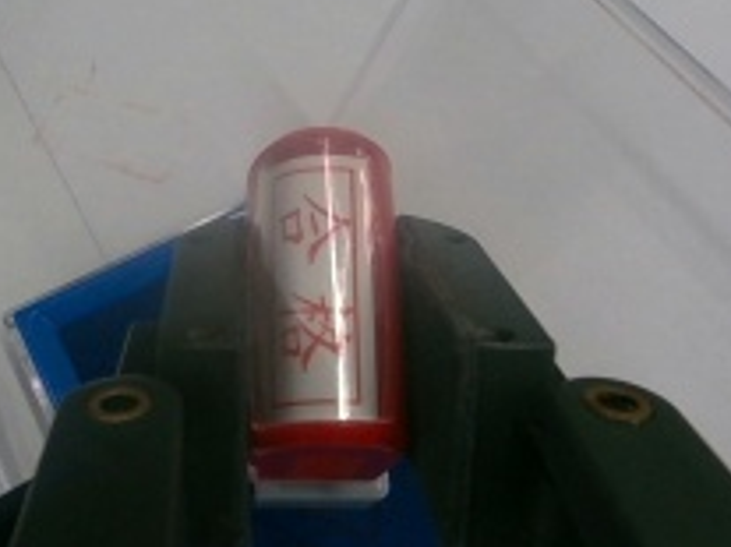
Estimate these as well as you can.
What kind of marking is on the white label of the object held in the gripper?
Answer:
It has red Chinese characters inside a thin red border.
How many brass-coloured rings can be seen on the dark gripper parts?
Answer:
There are two brass-coloured rings, one on each side.
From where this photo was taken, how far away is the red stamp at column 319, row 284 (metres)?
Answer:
0.096 metres
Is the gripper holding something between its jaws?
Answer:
Yes, it is holding a small red and clear object with a white label.
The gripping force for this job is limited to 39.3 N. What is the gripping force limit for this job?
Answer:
39.3 N
